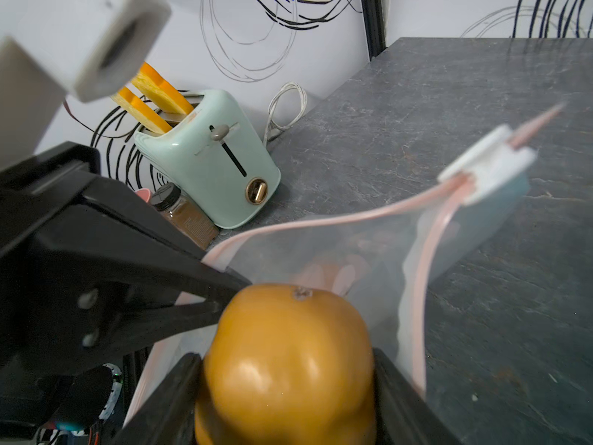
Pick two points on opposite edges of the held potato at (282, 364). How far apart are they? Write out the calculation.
Physical span ~ 5.1 cm
Endpoints: (204, 364), (373, 364)
Apparent span = 373 - 204 = 169 px
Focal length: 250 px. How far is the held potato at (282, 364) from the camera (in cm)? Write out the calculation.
Depth = focal length * physical span / apparent span = 250 * 5.1 / 169 = 7.5 cm
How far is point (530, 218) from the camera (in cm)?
24.1
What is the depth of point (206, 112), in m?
0.306
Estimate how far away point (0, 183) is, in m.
0.083
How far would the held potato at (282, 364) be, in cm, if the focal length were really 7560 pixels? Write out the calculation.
Depth = focal length * physical span / apparent span = 7560 * 5.1 / 169 = 228.1 cm
